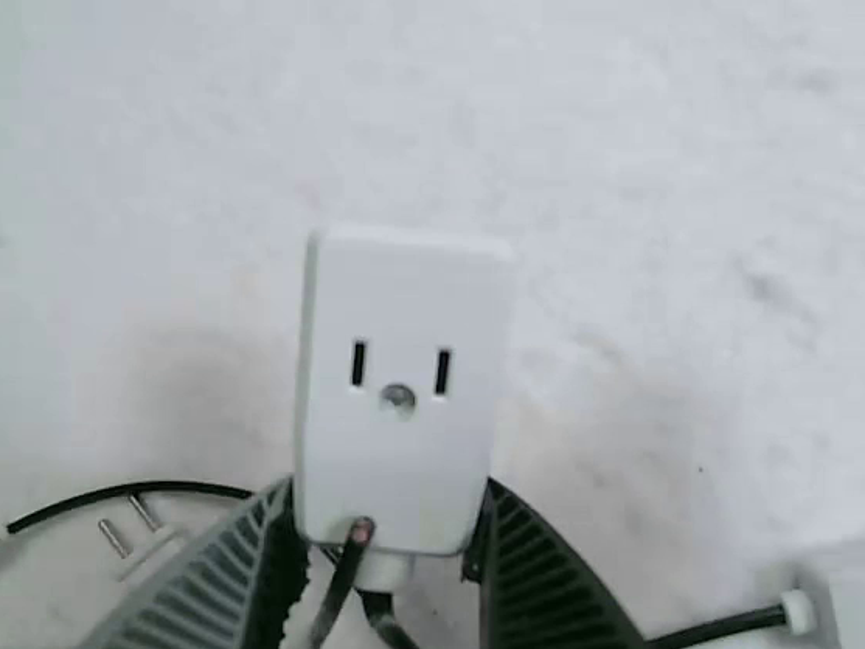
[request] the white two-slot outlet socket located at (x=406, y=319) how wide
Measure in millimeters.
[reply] About 30 mm across.
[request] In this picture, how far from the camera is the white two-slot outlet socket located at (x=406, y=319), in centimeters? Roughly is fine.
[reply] Roughly 10 cm from the viewpoint.
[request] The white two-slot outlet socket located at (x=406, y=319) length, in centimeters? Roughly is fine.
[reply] Roughly 5 cm at its longest.
